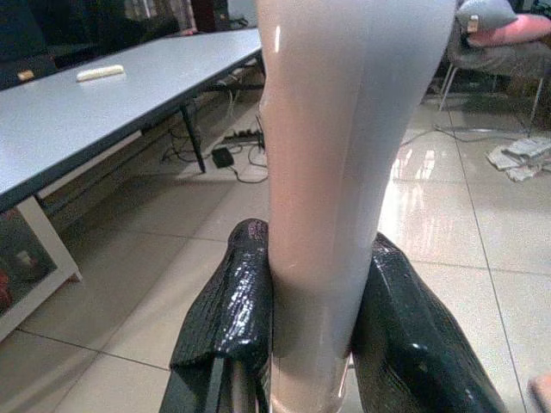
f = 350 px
the surface at (132, 127) depth value = 537 mm
the surface at (446, 31) depth = 66 mm
the surface at (187, 86) range from camera = 672 mm
